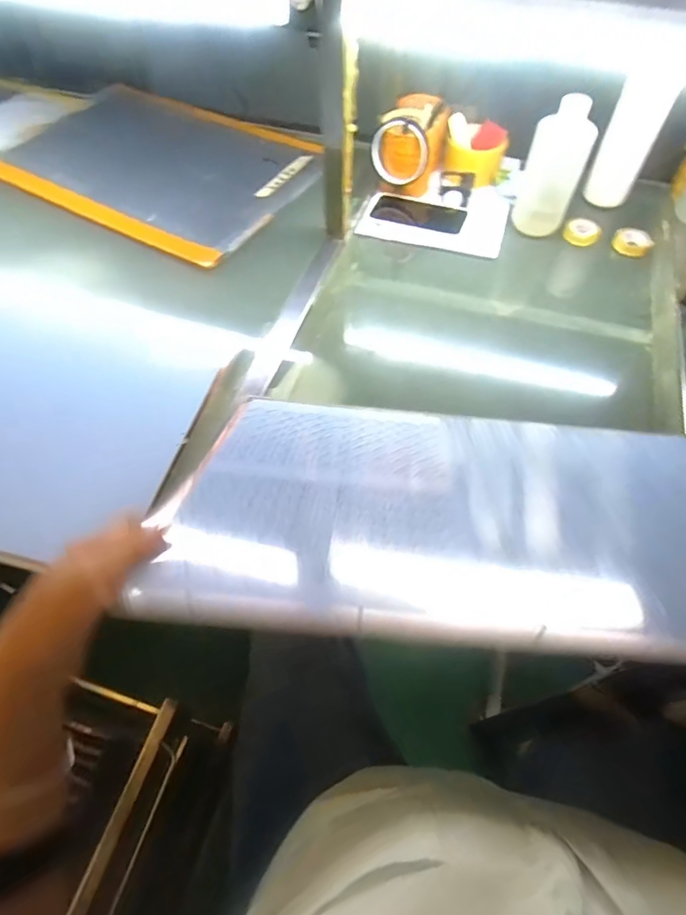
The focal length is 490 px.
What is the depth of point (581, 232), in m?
0.741
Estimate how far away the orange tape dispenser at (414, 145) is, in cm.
77.1
